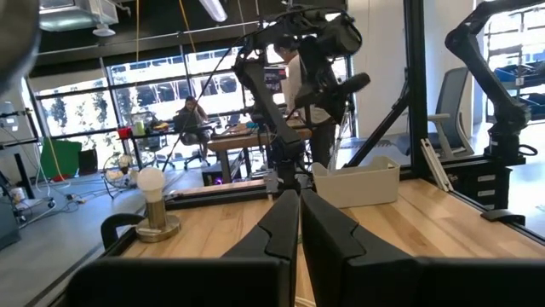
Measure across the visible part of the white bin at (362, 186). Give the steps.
Real size ~ 18.4 cm
Edge pixels: (316, 186), (399, 178)
Apparent size = sqrt((399 - 316)**2 + (186 - 178)**2) = 83 px
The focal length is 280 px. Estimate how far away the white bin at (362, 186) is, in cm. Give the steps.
Distance from the camera = focal length * real size / apparent size = 280 * 18.4 / 83 = 62.1 cm
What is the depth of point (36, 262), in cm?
242.7
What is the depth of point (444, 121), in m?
2.17
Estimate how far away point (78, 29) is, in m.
4.14
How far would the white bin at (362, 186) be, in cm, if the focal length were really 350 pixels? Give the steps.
Distance from the camera = focal length * real size / apparent size = 350 * 18.4 / 83 = 77.6 cm
